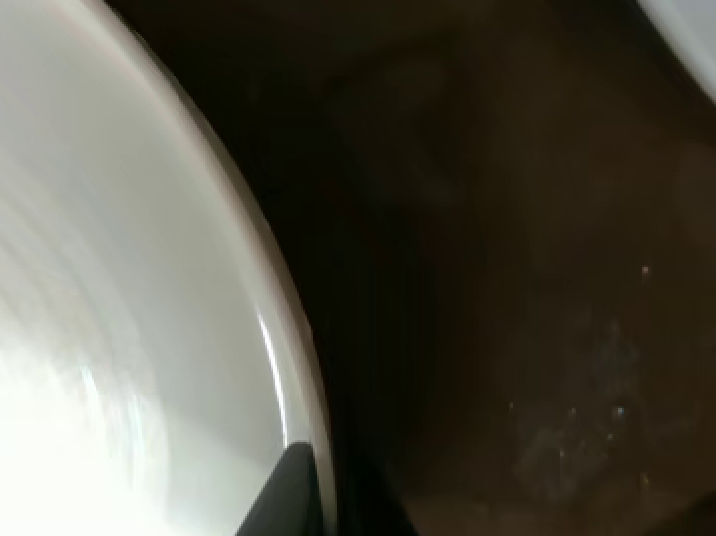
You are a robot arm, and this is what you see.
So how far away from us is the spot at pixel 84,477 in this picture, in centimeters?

I'd say 12.8 cm.

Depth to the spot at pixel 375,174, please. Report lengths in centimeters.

8.9 cm.

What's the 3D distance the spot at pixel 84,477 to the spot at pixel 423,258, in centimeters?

My estimate is 8.5 cm.

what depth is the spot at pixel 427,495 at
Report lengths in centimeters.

Estimated at 10.3 cm.

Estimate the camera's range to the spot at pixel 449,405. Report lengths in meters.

About 0.097 m from the camera.

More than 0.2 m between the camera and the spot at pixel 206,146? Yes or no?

No.

